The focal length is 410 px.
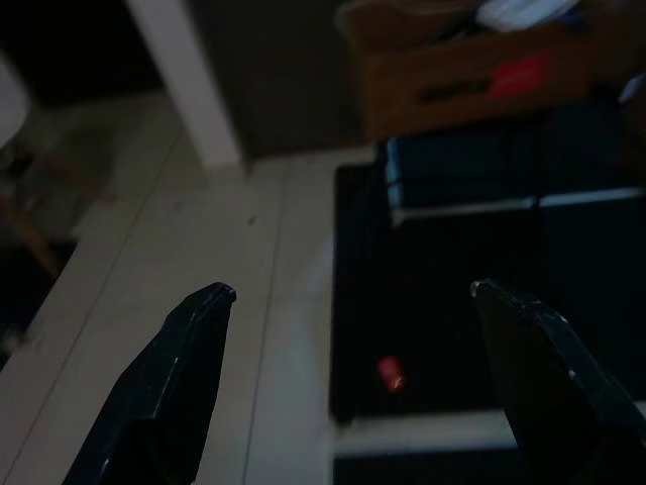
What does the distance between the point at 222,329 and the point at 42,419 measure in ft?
3.950

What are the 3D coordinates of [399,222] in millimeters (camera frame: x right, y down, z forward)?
(212, -53, 1202)

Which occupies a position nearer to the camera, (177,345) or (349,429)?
(177,345)

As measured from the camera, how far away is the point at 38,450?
956 mm

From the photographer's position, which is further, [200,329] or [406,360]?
[406,360]

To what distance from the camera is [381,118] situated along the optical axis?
0.809m

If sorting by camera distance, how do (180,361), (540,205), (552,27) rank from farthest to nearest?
(540,205), (552,27), (180,361)

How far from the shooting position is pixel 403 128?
833 mm

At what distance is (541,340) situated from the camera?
7.8cm

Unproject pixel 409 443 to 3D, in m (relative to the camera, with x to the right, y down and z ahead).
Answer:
(0.164, 0.400, 0.812)

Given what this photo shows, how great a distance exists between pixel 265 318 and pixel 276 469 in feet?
1.182

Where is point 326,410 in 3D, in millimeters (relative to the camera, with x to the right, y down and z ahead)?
(0, 370, 895)

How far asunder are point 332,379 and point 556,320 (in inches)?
35.07

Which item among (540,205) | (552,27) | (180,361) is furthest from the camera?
(540,205)

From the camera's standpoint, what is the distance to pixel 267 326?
3.477 ft

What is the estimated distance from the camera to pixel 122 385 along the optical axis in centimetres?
7.1

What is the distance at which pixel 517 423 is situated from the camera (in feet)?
0.277

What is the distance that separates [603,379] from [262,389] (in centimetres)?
96.4

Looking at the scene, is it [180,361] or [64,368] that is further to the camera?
[64,368]

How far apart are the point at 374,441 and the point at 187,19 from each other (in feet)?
3.806

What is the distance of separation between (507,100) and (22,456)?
4.340 ft

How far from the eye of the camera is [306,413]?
898 mm

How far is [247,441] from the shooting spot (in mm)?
886
